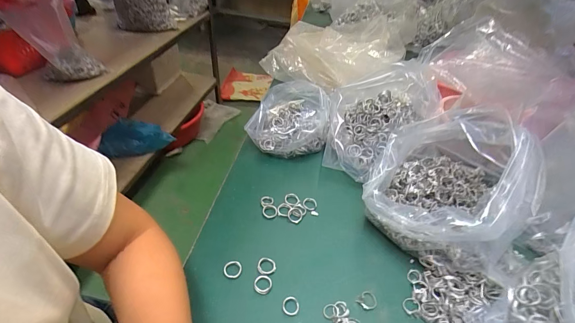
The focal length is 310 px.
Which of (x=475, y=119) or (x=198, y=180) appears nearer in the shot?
(x=475, y=119)

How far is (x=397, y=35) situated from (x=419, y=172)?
1.955 ft

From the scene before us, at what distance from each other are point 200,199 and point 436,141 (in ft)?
3.867

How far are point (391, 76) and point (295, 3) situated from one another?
40.94 inches

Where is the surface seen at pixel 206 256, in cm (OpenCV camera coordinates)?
(-10.5, 12.4, 40.1)

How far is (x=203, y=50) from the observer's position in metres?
2.308

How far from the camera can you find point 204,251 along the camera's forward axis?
0.408 m

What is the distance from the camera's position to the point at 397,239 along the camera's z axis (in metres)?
0.428

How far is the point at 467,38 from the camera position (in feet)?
2.200

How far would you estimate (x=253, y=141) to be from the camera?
1.843 feet

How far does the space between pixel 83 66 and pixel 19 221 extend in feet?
3.039

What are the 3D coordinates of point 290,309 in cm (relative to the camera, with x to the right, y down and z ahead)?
(0.3, 17.5, 36.2)

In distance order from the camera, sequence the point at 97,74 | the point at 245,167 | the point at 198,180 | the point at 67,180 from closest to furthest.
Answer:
the point at 67,180
the point at 245,167
the point at 97,74
the point at 198,180

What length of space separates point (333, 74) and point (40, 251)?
2.137 feet

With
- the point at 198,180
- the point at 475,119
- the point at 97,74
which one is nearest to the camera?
the point at 475,119

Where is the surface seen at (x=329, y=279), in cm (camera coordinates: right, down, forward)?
(5.5, 15.4, 39.8)

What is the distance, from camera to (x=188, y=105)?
170.5cm

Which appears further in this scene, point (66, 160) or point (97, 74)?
point (97, 74)

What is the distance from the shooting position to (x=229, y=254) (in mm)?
406

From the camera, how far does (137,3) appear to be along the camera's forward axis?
1.202 meters

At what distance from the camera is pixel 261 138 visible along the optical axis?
554mm

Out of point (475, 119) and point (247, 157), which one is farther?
point (247, 157)

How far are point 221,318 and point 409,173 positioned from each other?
1.034 feet
